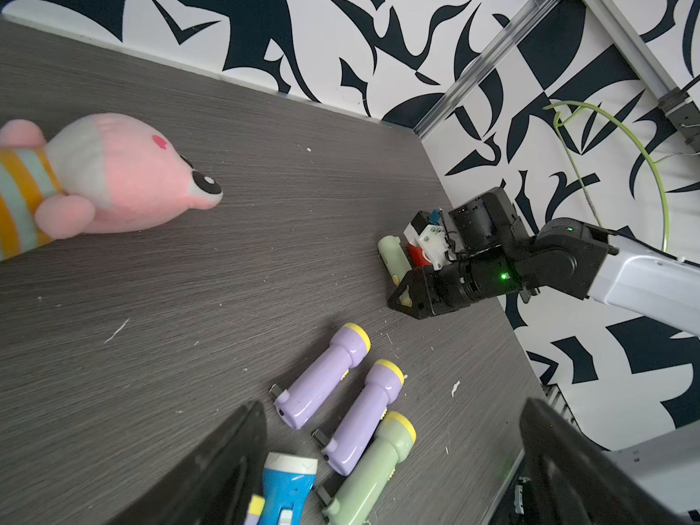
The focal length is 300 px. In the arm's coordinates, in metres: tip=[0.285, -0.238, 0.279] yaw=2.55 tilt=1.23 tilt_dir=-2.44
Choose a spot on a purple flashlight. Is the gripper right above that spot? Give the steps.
Purple flashlight: at (299, 401)
Spot straight below the gripper: (201, 468)
Error right in the picture ≈ 0.066 m
Error up in the picture ≈ 0.054 m
Picture right, in the arm's axes = (cos(yaw), sin(yaw)) = (cos(2.55), sin(2.55)) = (-0.830, 0.558)
Picture up, in the arm's axes = (-sin(yaw), cos(yaw)) = (-0.558, -0.830)
Move = error right × picture right + error up × picture up = 0.066 × (-0.830, 0.558) + 0.054 × (-0.558, -0.830) = (-0.085, -0.008) m
Target = tip + move = (0.285, -0.238) + (-0.085, -0.008) = (0.200, -0.246) m
Distance to move = √((-0.085)² + (-0.008)²) = 0.085 m
Lined up (within 0.02 m)? 0.085 ≥ 0.02, so no
